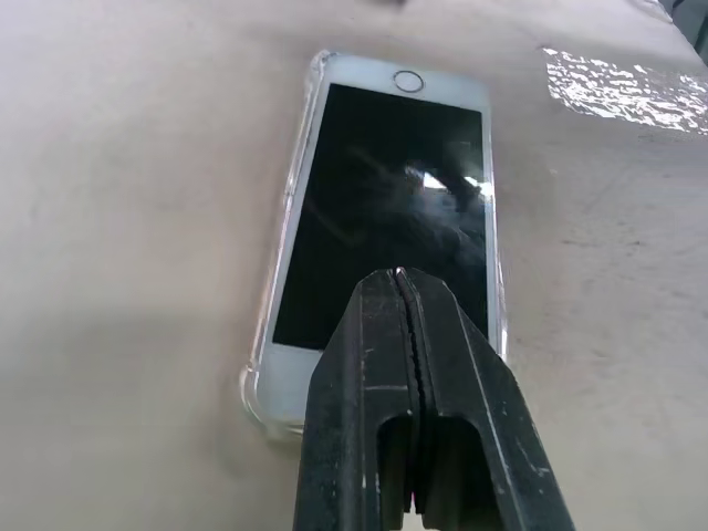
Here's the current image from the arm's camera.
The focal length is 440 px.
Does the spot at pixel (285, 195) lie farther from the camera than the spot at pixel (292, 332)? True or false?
True.
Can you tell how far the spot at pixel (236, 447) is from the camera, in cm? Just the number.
9.0
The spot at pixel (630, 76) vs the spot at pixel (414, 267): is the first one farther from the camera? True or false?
True.
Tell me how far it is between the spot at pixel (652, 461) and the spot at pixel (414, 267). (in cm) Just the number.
7.1
